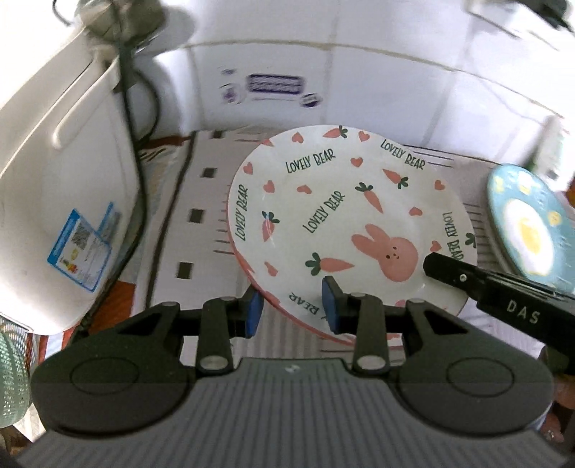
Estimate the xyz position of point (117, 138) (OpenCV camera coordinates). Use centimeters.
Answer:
(-14.7, -7.3, 18.5)

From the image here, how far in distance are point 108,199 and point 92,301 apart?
8.8cm

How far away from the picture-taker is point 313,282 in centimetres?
17.0

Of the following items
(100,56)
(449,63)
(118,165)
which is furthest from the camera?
(449,63)

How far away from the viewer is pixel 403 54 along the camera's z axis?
22.4 cm

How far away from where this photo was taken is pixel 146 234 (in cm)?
24.1

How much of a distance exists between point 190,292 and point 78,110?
17.2cm

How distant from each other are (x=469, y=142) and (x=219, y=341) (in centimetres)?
40.0

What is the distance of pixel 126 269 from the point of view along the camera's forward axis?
222 mm

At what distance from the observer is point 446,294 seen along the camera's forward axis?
6.29 inches

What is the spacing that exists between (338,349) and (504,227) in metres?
0.223

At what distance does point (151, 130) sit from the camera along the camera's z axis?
29.8 centimetres

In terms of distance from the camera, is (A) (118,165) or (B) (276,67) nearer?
(A) (118,165)

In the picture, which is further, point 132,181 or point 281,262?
point 132,181

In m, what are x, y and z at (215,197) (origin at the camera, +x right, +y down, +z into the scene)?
(-0.076, -0.028, 0.266)

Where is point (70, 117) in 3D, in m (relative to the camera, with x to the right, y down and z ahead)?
(-0.143, -0.069, 0.121)

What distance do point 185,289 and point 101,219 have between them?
0.312 feet

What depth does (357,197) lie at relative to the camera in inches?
8.28

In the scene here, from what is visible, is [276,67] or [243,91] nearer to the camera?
[276,67]

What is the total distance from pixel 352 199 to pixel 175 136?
0.807 ft

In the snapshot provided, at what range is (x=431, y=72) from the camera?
235 mm

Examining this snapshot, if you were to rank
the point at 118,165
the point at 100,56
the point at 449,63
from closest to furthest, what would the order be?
the point at 100,56 < the point at 118,165 < the point at 449,63

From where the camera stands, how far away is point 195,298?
0.213 metres
